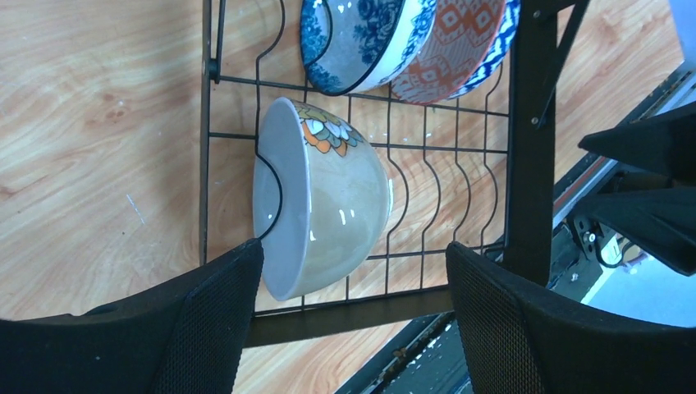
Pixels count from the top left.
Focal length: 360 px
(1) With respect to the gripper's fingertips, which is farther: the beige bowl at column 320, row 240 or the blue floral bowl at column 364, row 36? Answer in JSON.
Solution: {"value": "blue floral bowl"}
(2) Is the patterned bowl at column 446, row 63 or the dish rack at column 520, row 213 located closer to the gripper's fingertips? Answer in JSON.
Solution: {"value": "patterned bowl"}
